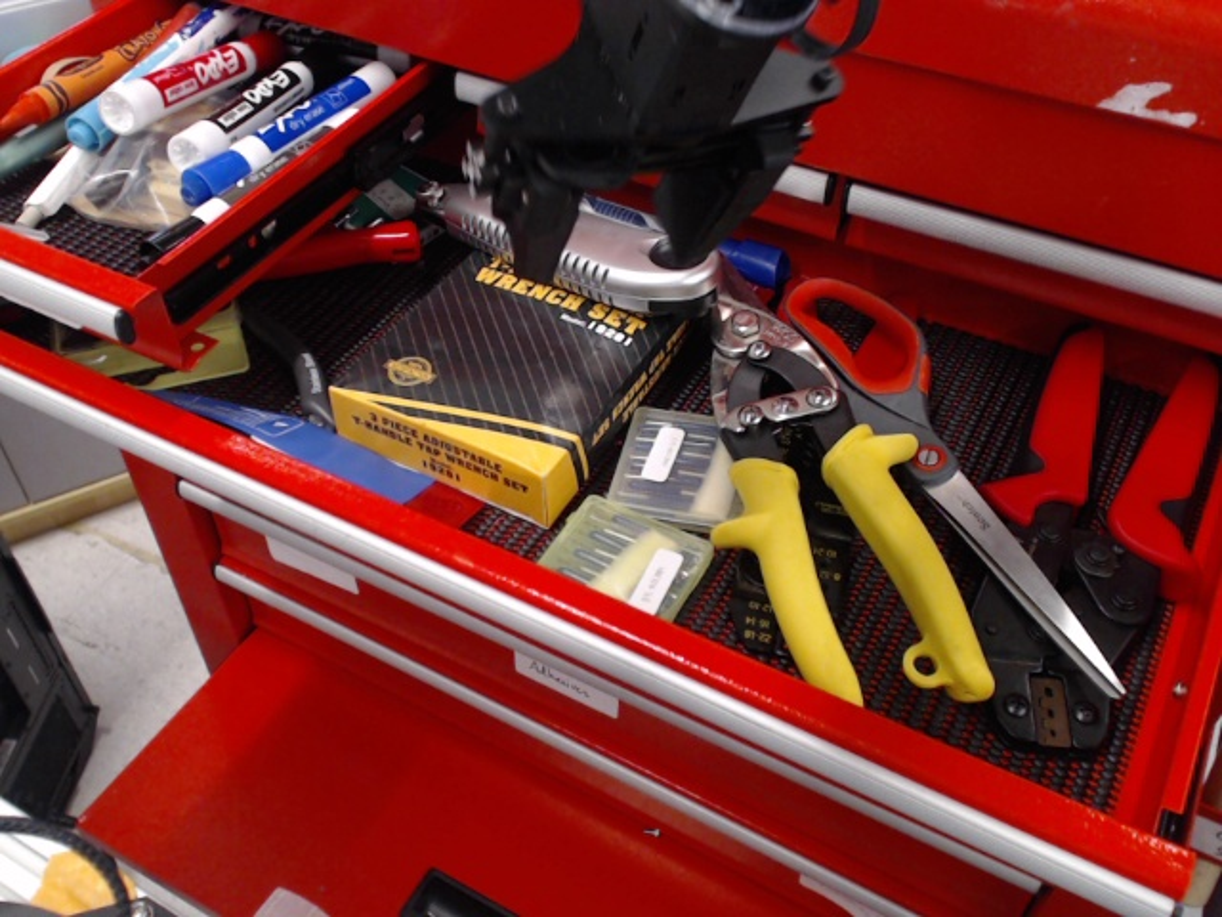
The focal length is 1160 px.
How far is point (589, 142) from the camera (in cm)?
27.9
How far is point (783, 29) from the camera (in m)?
0.246
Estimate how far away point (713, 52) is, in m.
0.259
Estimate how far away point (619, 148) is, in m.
0.300
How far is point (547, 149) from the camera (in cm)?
28.5
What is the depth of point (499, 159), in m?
0.283
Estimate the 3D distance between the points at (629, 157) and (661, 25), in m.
0.046
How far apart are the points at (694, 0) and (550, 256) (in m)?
0.093
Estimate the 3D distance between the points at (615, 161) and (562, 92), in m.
0.027
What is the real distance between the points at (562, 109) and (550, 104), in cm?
0.3
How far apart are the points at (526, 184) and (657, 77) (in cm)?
4.3
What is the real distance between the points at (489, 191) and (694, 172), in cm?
7.7
